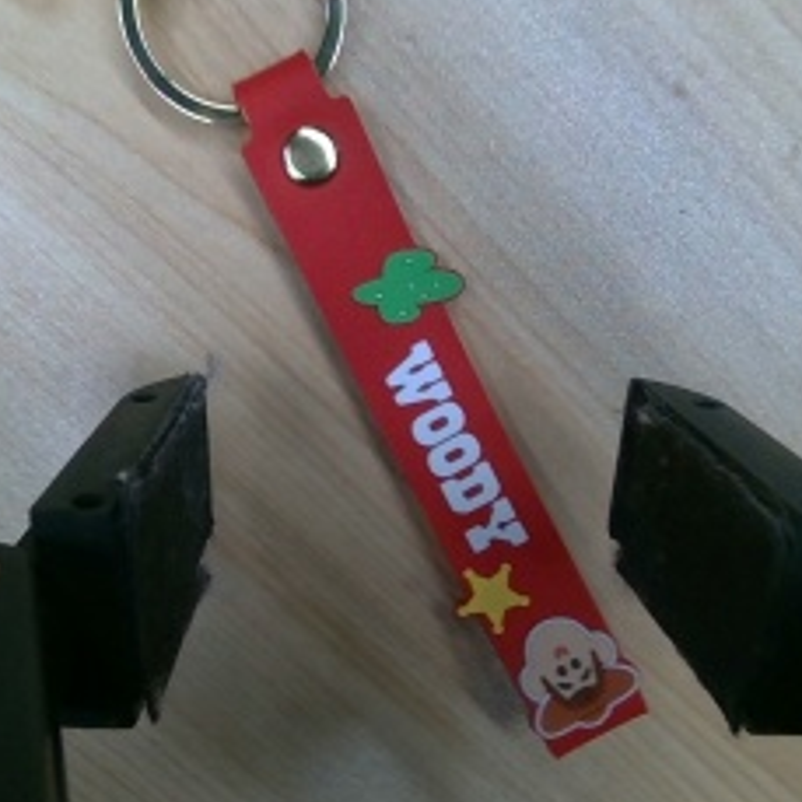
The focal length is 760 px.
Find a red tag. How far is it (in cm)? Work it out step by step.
Position in the image: (379, 278)
Edge pixels: (279, 63), (596, 735)
Size in the image = sqrt((596 - 279)**2 + (735 - 63)**2) = 743 px
True size ~ 11.0 cm
Distance from the camera = focal length * true size / size in the image = 760 * 11.0 / 743 = 11.3 cm
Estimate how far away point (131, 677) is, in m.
0.07
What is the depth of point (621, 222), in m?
0.12
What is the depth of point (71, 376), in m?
0.12
